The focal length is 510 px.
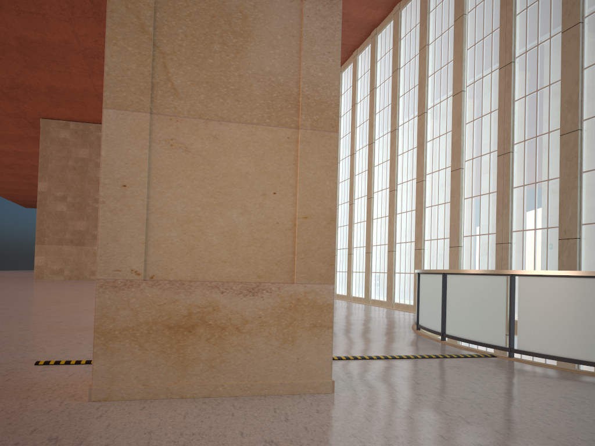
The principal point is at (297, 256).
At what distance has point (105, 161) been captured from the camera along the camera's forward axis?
621 centimetres

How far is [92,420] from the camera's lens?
534cm

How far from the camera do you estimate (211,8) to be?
662 cm

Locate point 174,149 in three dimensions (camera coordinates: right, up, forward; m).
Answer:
(-1.55, 1.35, 6.45)

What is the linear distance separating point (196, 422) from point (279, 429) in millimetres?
890

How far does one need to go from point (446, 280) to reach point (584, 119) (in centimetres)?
843

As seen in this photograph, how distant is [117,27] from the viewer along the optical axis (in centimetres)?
628

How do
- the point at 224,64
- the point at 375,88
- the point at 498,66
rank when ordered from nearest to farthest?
the point at 224,64 → the point at 498,66 → the point at 375,88

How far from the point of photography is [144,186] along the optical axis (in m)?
6.32

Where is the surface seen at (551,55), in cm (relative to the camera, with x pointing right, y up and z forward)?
(889, 706, 1802)

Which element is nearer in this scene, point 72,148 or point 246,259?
point 246,259

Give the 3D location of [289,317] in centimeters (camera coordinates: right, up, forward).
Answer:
(-11, -81, 677)

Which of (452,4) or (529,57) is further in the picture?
(452,4)

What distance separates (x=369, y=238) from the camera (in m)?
32.6

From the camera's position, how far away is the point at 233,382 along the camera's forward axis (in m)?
6.56

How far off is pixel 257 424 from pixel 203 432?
598 mm

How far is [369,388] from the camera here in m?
7.24

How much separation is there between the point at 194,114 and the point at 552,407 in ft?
19.1

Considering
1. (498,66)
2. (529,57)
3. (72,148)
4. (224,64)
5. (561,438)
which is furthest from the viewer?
(72,148)

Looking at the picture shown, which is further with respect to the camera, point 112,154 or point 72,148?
point 72,148

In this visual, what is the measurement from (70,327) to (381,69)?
25.8 meters

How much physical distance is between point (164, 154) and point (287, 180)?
5.28 feet

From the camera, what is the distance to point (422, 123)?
86.9ft
